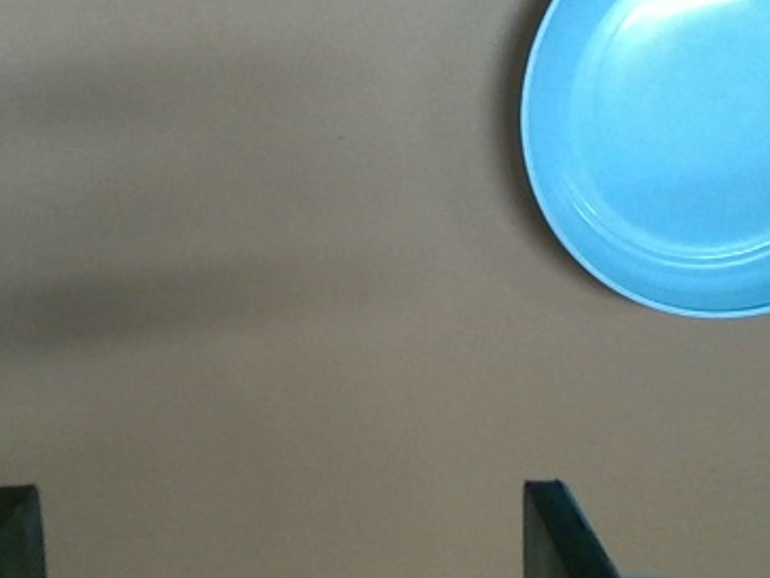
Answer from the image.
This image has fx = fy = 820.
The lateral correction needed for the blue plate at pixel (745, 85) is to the right.
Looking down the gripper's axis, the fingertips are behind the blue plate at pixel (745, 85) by 22 cm.
